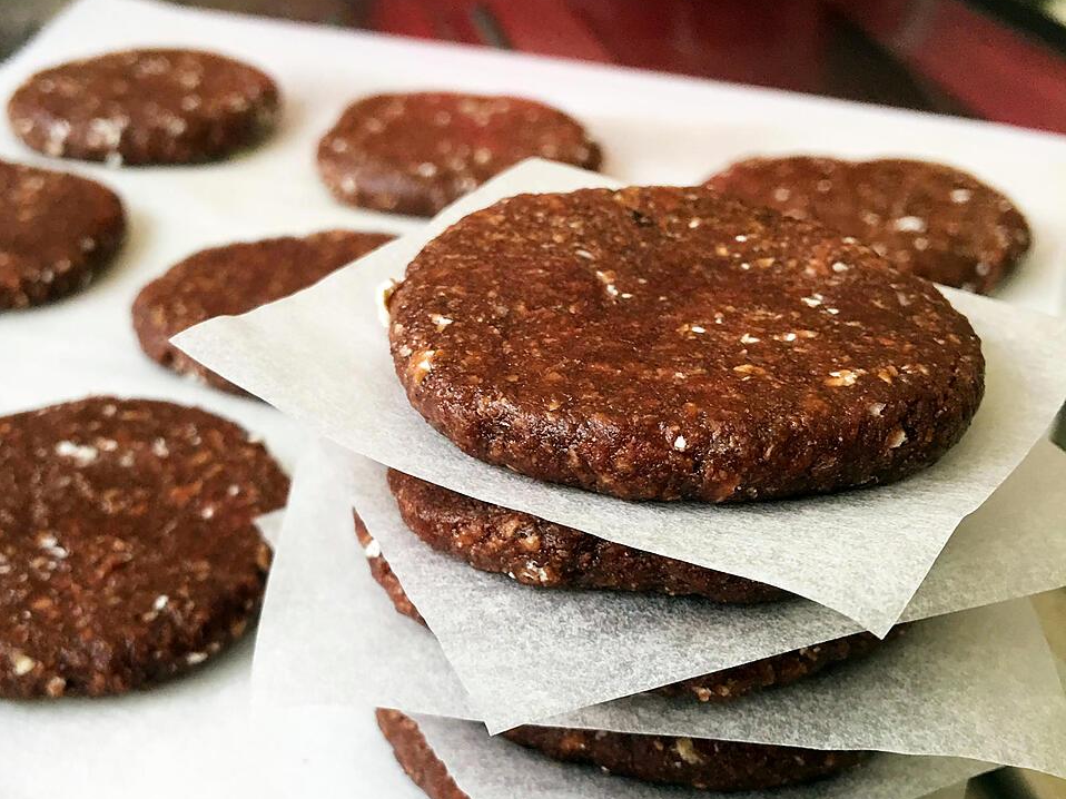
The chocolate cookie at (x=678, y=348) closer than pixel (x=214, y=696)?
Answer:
Yes
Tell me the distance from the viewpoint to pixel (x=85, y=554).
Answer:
Somewhere near 32.5 centimetres.
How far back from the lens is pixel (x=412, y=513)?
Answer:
About 27.3 centimetres from the camera.
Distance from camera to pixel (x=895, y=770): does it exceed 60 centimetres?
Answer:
No
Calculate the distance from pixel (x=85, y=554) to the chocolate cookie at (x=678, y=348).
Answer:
Around 10.2 centimetres, point to point.
